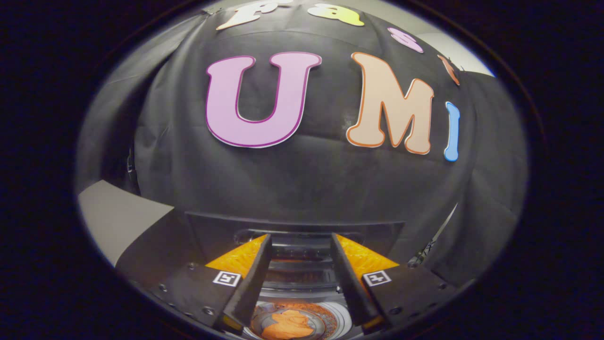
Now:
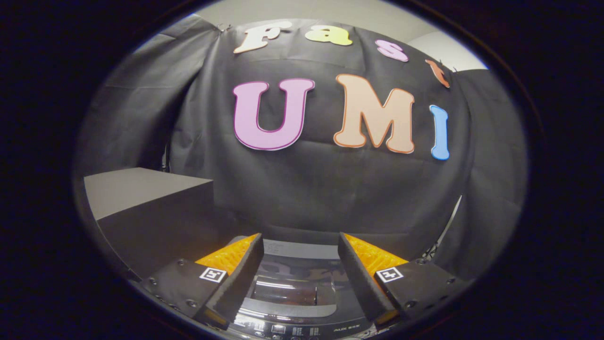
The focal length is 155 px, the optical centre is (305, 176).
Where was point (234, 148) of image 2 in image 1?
[206, 144]
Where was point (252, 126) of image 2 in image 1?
[230, 115]
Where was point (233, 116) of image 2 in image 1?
[205, 102]
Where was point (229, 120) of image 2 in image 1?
[200, 108]
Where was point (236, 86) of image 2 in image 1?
[212, 63]
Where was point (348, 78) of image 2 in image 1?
[365, 58]
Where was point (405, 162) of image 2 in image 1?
[419, 164]
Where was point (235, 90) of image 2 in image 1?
[209, 69]
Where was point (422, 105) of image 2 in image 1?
[439, 101]
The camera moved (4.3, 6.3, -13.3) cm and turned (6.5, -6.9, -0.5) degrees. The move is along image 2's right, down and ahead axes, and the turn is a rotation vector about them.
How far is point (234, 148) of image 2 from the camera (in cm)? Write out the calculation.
Match in image 1: (206, 144)
Lens distortion: too large to triangulate
Estimated depth ≈ 52.6 cm
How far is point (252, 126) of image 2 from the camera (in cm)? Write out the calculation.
Match in image 1: (230, 115)
Lens distortion: too large to triangulate
Estimated depth ≈ 49.2 cm
